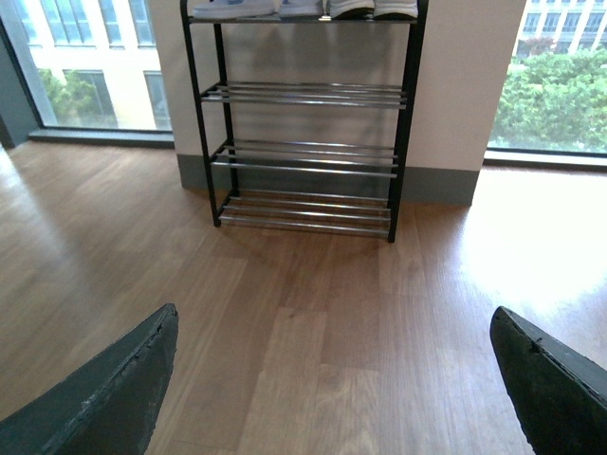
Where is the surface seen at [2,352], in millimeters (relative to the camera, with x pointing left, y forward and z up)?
(585, 727, -234)

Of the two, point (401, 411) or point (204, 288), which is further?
point (204, 288)

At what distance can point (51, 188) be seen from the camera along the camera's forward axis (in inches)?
51.09

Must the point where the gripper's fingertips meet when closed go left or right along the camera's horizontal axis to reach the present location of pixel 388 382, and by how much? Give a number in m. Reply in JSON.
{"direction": "right", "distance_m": 0.139}

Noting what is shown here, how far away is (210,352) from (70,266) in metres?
0.484

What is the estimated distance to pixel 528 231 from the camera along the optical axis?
1029mm

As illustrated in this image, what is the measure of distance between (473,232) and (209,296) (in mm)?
721

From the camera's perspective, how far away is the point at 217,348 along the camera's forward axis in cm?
72.6

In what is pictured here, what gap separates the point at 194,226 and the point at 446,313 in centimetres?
70.7

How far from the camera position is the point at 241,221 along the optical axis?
110.9 cm

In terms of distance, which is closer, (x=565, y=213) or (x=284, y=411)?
(x=284, y=411)

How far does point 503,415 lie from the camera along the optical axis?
60.0 cm

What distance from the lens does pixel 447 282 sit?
0.867 metres

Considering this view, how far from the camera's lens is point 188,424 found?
60.9cm

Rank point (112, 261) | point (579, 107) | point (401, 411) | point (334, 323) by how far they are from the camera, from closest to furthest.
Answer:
point (401, 411) < point (334, 323) < point (112, 261) < point (579, 107)

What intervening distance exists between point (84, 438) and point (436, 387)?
68.0cm

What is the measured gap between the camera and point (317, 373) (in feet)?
2.208

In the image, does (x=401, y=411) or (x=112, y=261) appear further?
(x=112, y=261)

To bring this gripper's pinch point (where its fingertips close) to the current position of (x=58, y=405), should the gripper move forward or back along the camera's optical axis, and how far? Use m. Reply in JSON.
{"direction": "back", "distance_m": 0.035}

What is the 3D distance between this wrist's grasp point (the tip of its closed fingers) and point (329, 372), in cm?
62.0

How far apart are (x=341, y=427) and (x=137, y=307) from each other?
1.645 feet

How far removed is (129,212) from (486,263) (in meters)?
1.016

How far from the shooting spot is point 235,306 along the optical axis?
0.814m

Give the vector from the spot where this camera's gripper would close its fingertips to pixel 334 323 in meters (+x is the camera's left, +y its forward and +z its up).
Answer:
(-0.054, 0.670, -0.165)

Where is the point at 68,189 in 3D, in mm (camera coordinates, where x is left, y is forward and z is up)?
(809, 1290, 148)

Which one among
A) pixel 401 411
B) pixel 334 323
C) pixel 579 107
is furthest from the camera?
pixel 579 107

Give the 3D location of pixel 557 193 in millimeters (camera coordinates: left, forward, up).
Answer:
(-811, 1198, 122)
